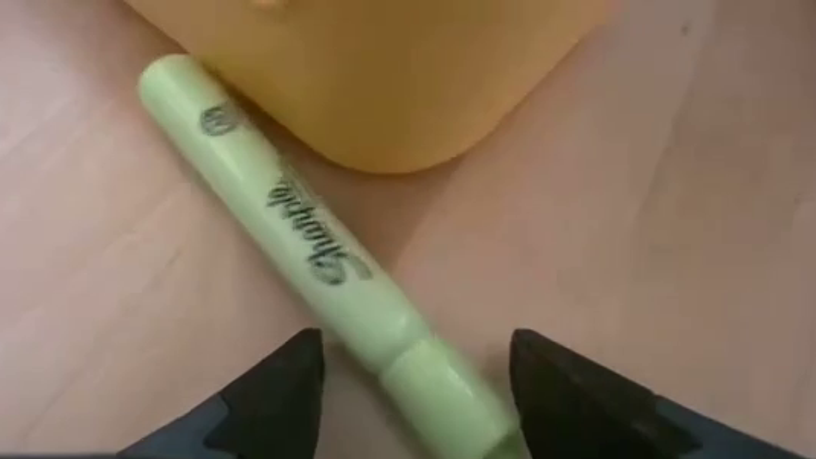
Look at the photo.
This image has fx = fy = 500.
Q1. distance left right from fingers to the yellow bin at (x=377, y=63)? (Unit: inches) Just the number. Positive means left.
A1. +0.3

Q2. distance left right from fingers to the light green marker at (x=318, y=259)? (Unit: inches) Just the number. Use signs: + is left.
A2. +0.8

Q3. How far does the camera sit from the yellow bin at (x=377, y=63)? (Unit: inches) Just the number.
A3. 3.4

